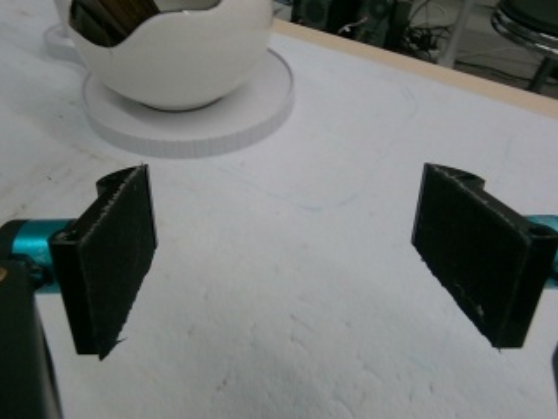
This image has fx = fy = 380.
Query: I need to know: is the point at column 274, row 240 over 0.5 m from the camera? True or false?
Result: False.
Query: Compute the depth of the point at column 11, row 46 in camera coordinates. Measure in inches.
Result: About 13.8 in from the camera.
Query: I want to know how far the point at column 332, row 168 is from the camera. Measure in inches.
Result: It's about 10.0 in away.
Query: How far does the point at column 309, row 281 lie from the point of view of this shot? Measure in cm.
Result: I'd estimate 19.4 cm.
